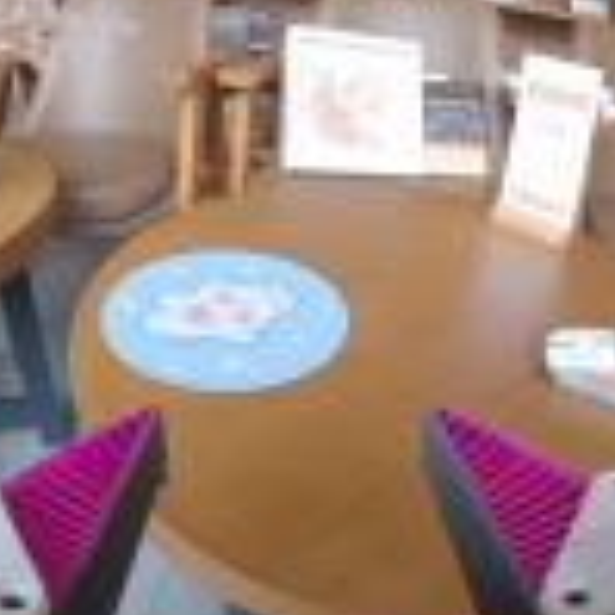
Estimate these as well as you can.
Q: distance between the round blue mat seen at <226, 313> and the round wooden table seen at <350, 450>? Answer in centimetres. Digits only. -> 17.2
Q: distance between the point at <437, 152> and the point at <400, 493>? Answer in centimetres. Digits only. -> 90.6
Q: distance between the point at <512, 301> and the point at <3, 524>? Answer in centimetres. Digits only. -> 48.8
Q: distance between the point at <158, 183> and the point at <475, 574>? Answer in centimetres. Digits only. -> 99.3
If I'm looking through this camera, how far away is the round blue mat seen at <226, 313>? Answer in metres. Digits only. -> 0.455
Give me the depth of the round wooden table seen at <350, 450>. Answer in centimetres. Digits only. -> 33.9
